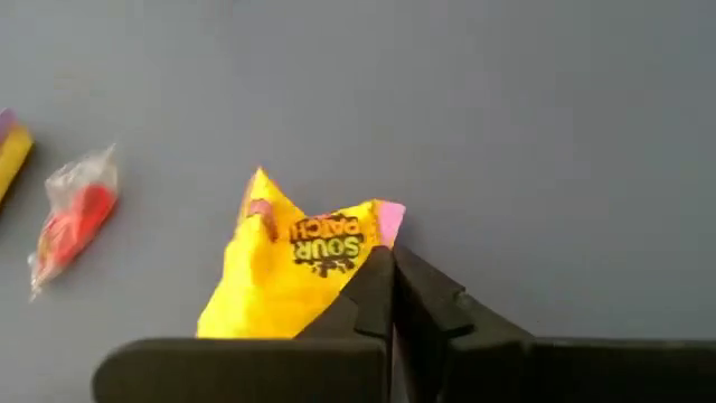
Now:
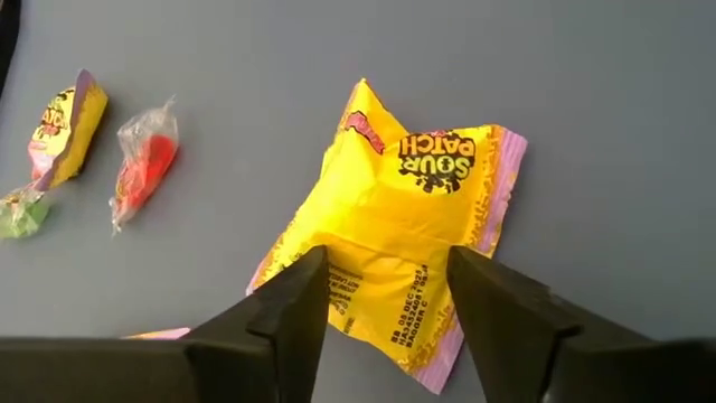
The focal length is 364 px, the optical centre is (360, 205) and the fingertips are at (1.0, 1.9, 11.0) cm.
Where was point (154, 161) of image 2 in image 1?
[89, 214]
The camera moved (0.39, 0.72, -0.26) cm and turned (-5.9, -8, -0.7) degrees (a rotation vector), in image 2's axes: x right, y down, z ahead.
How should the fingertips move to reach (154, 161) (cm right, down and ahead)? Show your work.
Match in image 1: (89, 214)
Lens distortion: small
With the camera's turn undone = (89, 214) rotated by (5.9, 8, 0.7) degrees = (160, 174)
Parallax in y = 174 − 161 = 13 px
Pixels from centre = 174 − 205 = -31 px
Depth = (focal length × move down − pixels from centre × move ahead) ÷ parallax = (364 × 0.72 − (-31) × (-0.26)) ÷ 13 = (262.08 − 8.06) ÷ 13 = 254.02 ÷ 13 = 19.5 cm
Right of the camera ≈ -11.2 cm
Down from the camera ≈ -2.3 cm
From the fingertips = (right, down, depth) − fingertips = (-11.2, -2.3, 19.5) − (1.0, 1.9, 11.0) = (-12.2, -4.2, 8.5) cm
Between the fingers? no
